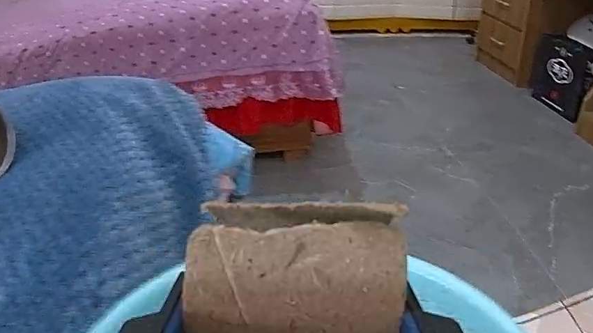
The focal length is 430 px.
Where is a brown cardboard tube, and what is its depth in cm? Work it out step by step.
Location: (294, 302)
Endpoints: (181, 292), (409, 292)
Apparent size = 409 − 181 = 228 px
Real size ≈ 5.4 cm
Depth = focal length × real size / apparent size = 430 × 5.4 / 228 = 10.2 cm
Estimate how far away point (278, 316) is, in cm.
9.6
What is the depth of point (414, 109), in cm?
156.5
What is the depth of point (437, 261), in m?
0.91
